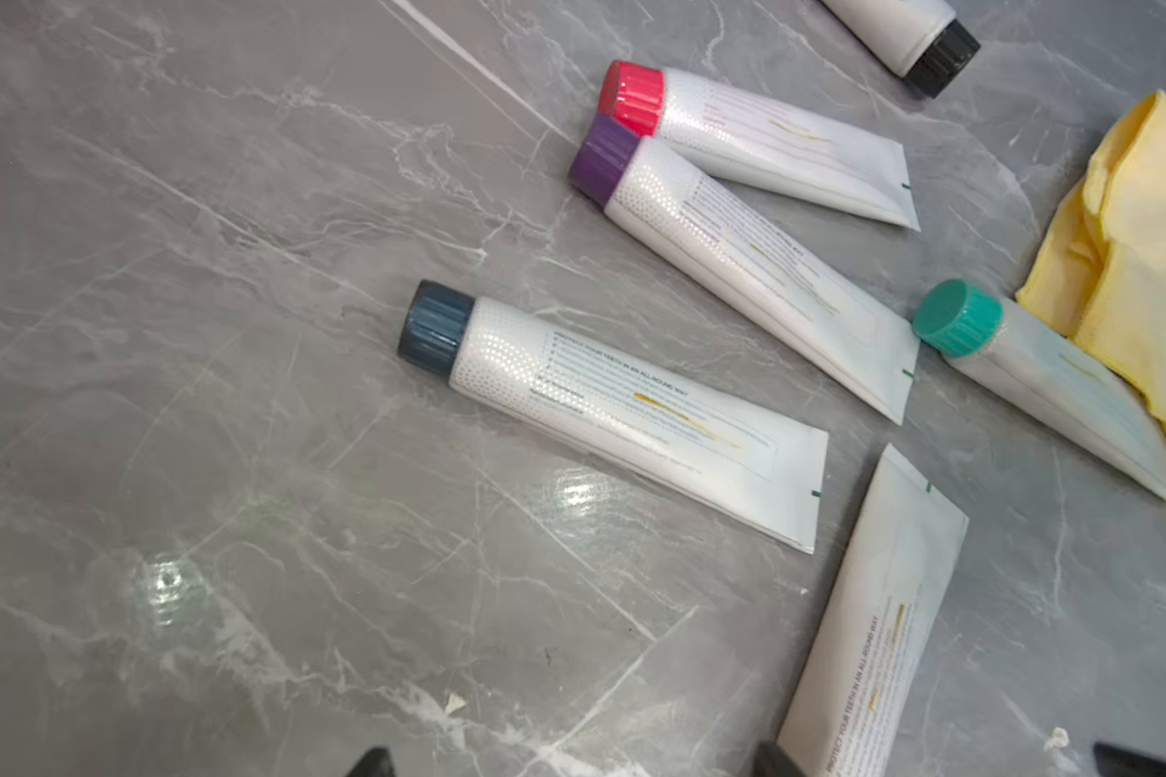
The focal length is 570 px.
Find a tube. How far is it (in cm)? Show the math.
Location: (727, 452)
Endpoints: (410, 306), (820, 494)
Apparent size = √((820 - 410)² + (494 - 306)²) = 451 px
Physical size ≈ 16.7 cm
Depth = focal length × physical size / apparent size = 570 × 16.7 / 451 = 21.1 cm
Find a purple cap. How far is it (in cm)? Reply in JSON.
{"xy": [597, 169], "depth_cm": 21.5}
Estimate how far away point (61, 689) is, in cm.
15.9
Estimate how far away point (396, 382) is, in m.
0.201
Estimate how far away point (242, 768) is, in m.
0.165
